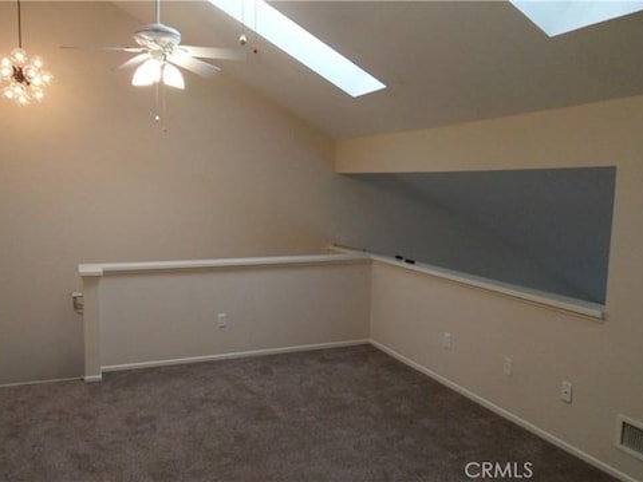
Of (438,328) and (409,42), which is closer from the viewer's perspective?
(409,42)

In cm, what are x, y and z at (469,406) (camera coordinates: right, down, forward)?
(106, 120, 376)

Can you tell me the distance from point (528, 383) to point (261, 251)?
337cm

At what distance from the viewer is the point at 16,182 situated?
4811 mm

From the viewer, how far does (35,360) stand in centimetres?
512

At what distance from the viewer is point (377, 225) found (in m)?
6.44

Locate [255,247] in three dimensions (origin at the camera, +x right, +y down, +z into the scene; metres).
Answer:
(-0.78, 0.07, 5.94)

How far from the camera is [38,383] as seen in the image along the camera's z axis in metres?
3.89

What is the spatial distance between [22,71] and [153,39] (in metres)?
2.41

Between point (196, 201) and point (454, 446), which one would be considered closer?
point (454, 446)

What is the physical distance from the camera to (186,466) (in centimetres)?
283

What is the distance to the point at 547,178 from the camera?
4.66 metres

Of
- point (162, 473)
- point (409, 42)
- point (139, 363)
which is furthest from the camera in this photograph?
point (139, 363)

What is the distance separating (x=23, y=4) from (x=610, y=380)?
5.66 m

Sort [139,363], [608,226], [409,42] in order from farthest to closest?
[608,226]
[139,363]
[409,42]

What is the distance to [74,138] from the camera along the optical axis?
4.99 metres

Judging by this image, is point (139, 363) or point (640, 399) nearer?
point (640, 399)

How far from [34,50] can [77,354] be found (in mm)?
3121

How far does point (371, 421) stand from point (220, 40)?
3.57 meters

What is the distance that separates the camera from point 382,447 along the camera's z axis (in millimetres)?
3139

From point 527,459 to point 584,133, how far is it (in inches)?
77.1

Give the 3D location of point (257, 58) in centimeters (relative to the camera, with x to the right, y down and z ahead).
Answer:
(-60, -172, 478)

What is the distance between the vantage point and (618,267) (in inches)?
116
